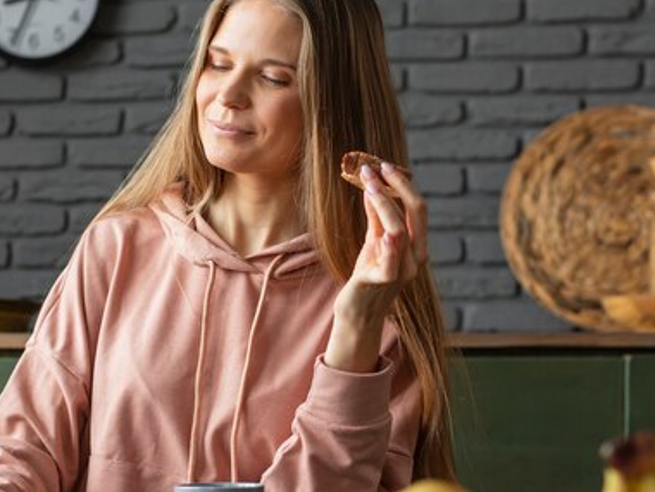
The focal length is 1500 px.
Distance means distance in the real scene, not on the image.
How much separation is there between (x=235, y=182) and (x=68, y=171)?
1.23 meters

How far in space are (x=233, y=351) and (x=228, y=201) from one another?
0.20 metres

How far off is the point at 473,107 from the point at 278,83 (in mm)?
1251

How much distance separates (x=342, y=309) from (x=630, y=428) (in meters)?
0.96

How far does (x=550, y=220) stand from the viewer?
2.80 meters

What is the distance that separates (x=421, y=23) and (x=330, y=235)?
127 cm

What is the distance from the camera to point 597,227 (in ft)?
9.12

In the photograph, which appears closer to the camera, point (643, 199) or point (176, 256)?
point (176, 256)

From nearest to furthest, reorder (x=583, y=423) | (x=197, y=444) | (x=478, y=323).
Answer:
(x=197, y=444), (x=583, y=423), (x=478, y=323)

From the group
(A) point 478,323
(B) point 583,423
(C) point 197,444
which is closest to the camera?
(C) point 197,444

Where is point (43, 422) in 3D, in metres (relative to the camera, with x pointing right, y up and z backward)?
(-0.32, -0.20, -1.70)

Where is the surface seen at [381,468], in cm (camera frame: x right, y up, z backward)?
(6, -24, -164)

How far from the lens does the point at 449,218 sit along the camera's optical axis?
295 centimetres

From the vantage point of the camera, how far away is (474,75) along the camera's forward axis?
2957mm

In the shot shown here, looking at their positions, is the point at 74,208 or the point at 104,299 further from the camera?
the point at 74,208

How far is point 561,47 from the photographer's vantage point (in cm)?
295

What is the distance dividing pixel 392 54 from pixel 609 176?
496mm

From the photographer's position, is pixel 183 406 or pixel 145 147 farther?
pixel 145 147

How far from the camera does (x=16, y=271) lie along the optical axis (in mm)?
3021

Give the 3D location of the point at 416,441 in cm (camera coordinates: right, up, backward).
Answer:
(10, -23, -176)

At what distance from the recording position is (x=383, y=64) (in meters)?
1.82

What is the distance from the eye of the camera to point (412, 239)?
1551mm

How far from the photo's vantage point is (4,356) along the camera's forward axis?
8.02ft
